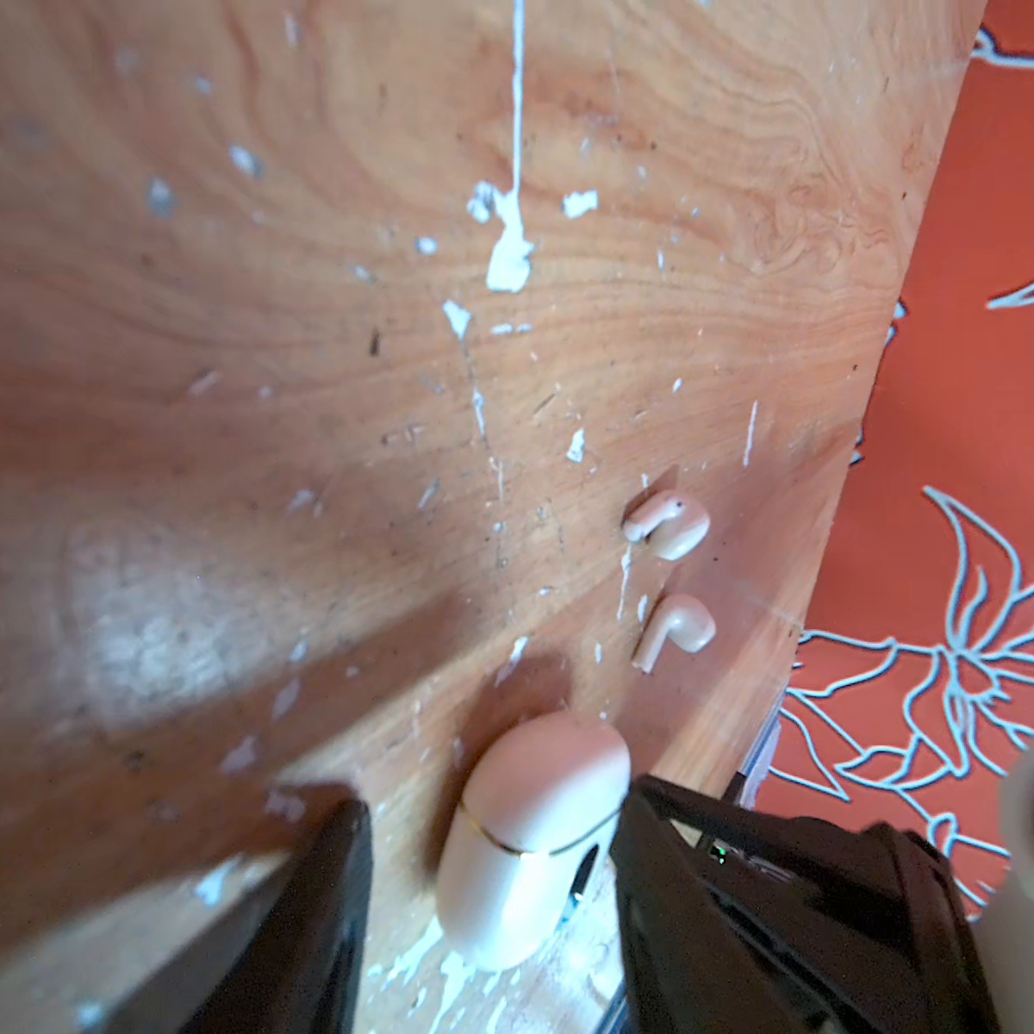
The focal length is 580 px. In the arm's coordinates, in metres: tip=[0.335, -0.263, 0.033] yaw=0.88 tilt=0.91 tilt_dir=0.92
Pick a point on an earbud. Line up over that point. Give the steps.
Earbud: at (670, 514)
Spot straight below the gripper: (411, 774)
Offset right in the image ~ 0.092 m
Offset up in the image ~ 0.015 m
Image right, in the arm's axes = (cos(yaw), sin(yaw)) = (cos(0.88), sin(0.88)) = (0.637, 0.771)
Image up, in the arm's axes = (-sin(yaw), cos(yaw)) = (-0.771, 0.637)
Move = offset right * image right + offset up * image up = 0.092 * (0.637, 0.771) + 0.015 * (-0.771, 0.637) = (0.047, 0.080) m
Target = tip + move = (0.335, -0.263) + (0.047, 0.080) = (0.382, -0.183) m
Length of the move = sqrt(0.047**2 + 0.080**2) = 0.093 m
Lined up before the move (within 0.02 m)? 0.093 >= 0.02, so no
